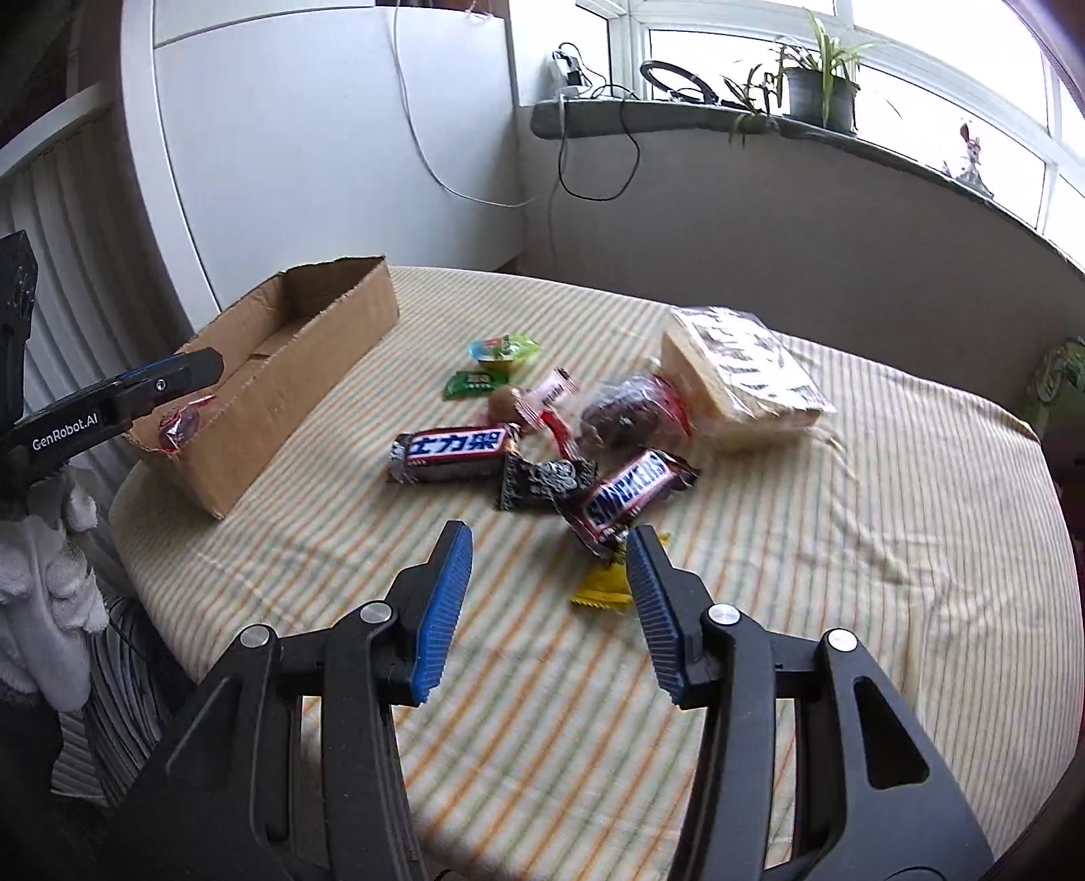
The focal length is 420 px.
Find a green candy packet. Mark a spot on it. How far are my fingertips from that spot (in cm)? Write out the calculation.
Where the fingertips would meet: at (548, 543), depth ≈ 12.9 cm
Green candy packet: at (468, 383), depth ≈ 28.6 cm
Ahead = object depth - fingertip depth = 28.6 - 12.9 = 15.7 cm
Right of the fingertips ≈ -5.4 cm
Down from the fingertips ≈ -6.7 cm
Straight-line distance = sqrt(ahead^2 + right^2 + down^2) = sqrt(15.7^2 + (-5.4)^2 + (-6.7)^2) = 17.9 cm
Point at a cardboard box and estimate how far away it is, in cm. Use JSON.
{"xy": [296, 316], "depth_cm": 40.8}
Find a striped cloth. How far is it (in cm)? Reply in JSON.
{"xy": [570, 775], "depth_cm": 11.7}
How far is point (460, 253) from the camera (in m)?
0.670
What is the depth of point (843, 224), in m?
0.480
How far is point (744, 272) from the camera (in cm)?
62.5
